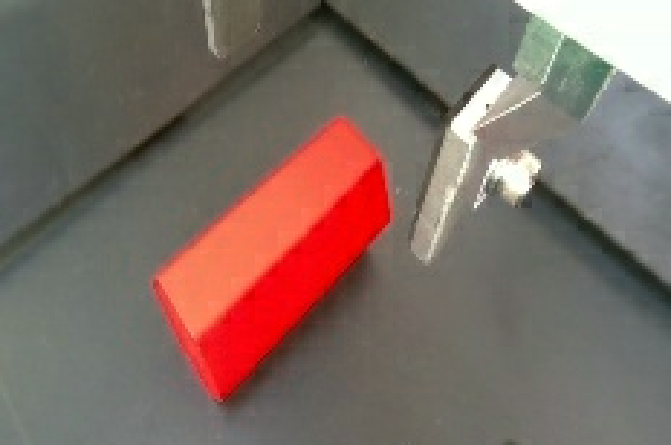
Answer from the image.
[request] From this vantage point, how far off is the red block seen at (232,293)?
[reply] 7 inches
